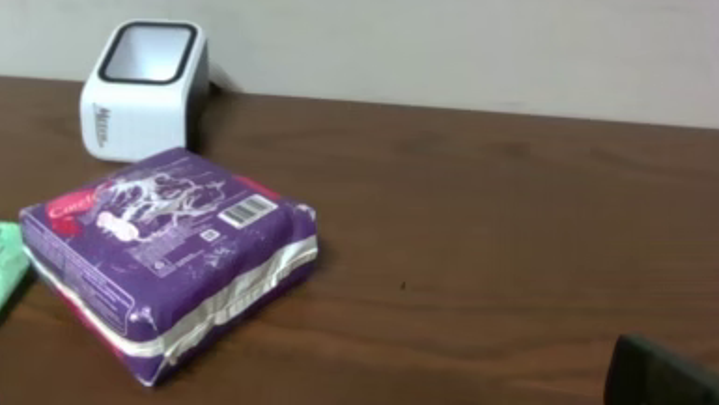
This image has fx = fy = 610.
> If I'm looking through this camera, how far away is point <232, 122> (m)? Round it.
0.56 metres
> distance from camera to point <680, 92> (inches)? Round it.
23 inches
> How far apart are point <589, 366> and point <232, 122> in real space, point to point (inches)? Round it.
14 inches
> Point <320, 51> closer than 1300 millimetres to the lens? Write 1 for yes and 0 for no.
1
